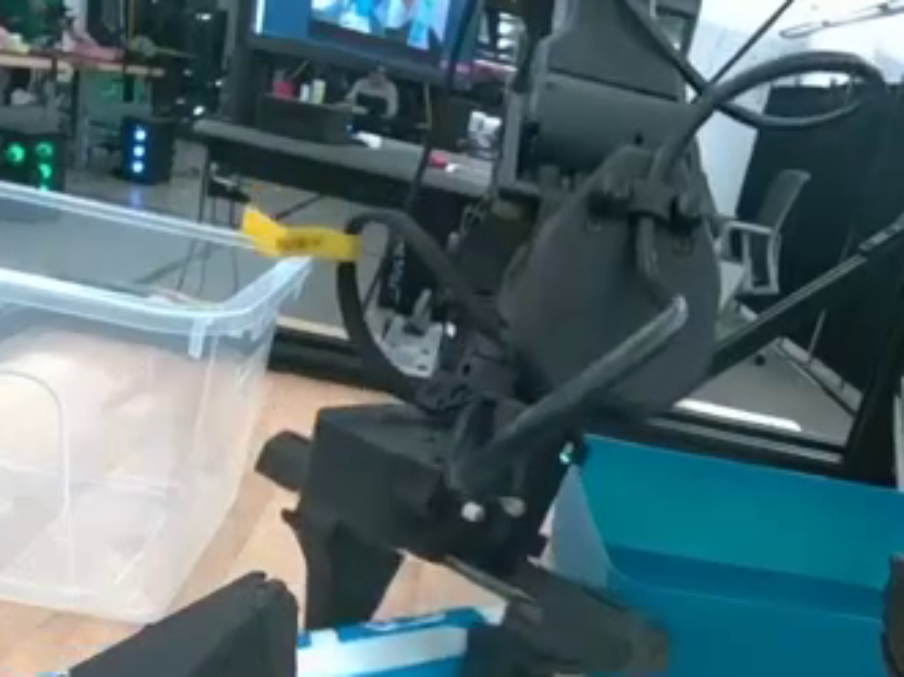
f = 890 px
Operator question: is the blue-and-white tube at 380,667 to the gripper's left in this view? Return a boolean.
True
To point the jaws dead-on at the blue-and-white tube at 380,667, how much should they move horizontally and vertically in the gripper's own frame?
Left 0.052 m, then down 0.125 m
